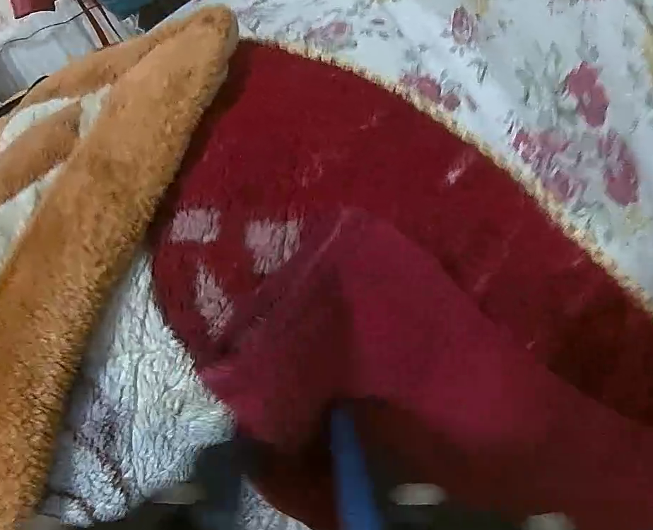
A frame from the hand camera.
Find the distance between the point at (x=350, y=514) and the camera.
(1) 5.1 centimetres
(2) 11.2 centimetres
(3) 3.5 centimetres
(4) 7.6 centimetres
(4)
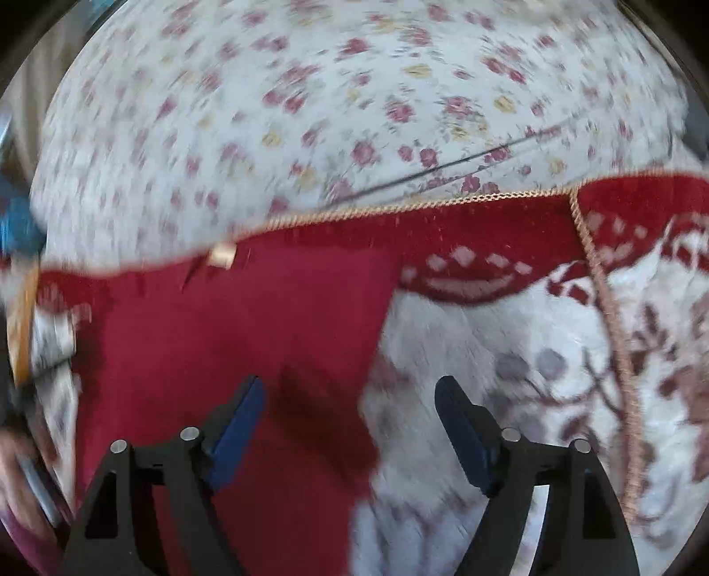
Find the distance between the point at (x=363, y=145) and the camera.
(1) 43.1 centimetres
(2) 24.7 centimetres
(2)
